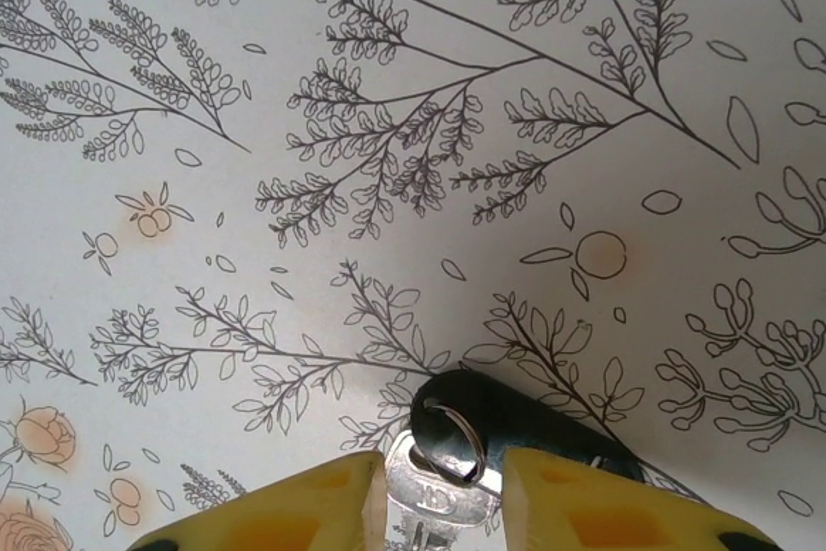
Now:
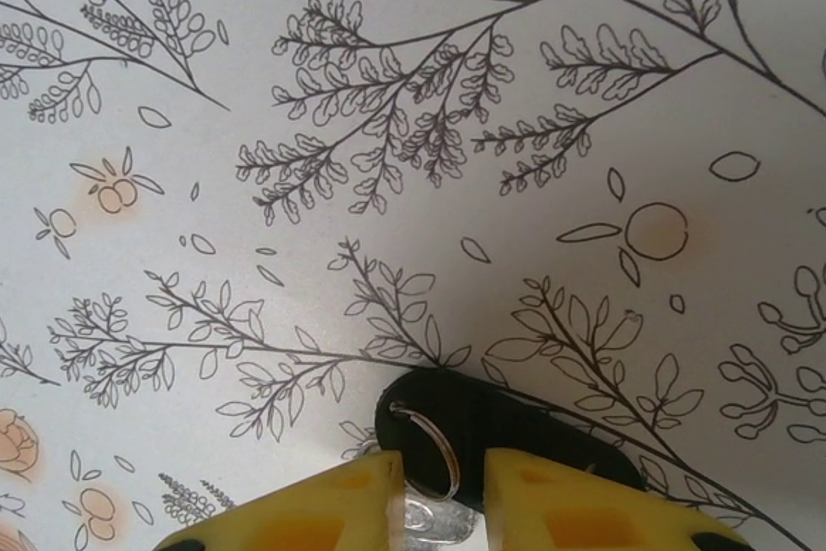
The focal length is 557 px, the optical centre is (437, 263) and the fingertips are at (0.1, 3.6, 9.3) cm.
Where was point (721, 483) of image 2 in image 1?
[662, 469]
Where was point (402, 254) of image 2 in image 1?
[392, 273]
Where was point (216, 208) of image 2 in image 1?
[237, 233]
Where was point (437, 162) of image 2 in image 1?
[422, 197]
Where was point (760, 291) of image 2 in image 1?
[686, 305]
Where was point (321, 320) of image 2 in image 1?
[324, 328]
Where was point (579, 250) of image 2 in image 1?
[538, 270]
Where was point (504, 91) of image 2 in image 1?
[475, 140]
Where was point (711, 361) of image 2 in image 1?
[649, 363]
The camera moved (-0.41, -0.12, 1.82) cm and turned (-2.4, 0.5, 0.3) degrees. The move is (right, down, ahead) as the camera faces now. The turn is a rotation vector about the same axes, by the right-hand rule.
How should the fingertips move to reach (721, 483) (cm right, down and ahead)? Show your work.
Match in image 1: (662, 469)
Lens distortion: small
Corrected for the turn = (662, 469) rotated by (2.4, -0.5, -0.3) degrees = (654, 441)
Shift in x = 654 - 721 = -67 px
Pixels from centre = 654 - 437 = 217 px
Depth = (focal length × move right - pixels from centre × move ahead) / shift = (557 × (-0.41) - 217 × 1.82) / (-67) = (-228.37 - 394.94) / (-67) = -623.31 / (-67) = 9.3 cm
Right of the camera = (x - centre x) × depth / focal length = (721 - 437) × 9.3 / 557 = 4.7 cm
Down from the camera = (y - centre y) × depth / focal length = (483 - 263) × 9.3 / 557 = 3.7 cm
From the fingertips = (right, down, depth) - fingertips = (4.7, 3.7, 9.3) - (0.1, 3.6, 9.3) = (4.6, 0.1, 0.0) cm
Between the fingers? maybe
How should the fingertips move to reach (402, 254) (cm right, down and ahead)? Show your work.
Match in image 1: (392, 273)
Lens distortion: small
Corrected for the turn = (392, 273) rotated by (2.4, -0.5, -0.3) degrees = (387, 250)
Shift in x = 387 - 402 = -15 px
Pixels from centre = 387 - 437 = -50 px
Depth = (focal length × move right - pixels from centre × move ahead) / shift = (557 × (-0.41) - (-50) × 1.82) / (-15) = (-228.37 - (-91)) / (-15) = -137.37 / (-15) = 9.2 cm
Right of the camera = (x - centre x) × depth / focal length = (402 - 437) × 9.2 / 557 = -0.6 cm
Down from the camera = (y - centre y) × depth / focal length = (254 - 263) × 9.2 / 557 = -0.1 cm
From the fingertips = (right, down, depth) - fingertips = (-0.6, -0.1, 9.2) - (0.1, 3.6, 9.3) = (-0.7, -3.7, -0.1) cm
Between the fingers? no
